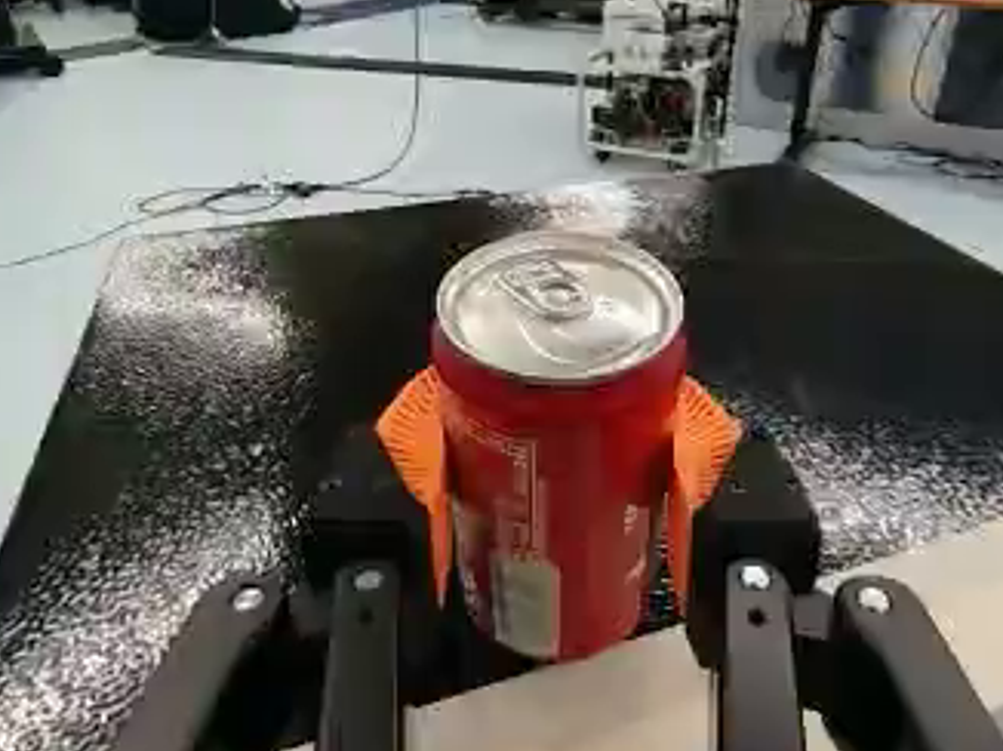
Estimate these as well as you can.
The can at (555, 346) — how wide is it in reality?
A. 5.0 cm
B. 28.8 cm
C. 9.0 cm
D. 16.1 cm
A. 5.0 cm
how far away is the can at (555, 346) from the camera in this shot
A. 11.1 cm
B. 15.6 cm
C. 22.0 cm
B. 15.6 cm
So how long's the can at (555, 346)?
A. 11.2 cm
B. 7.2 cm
A. 11.2 cm
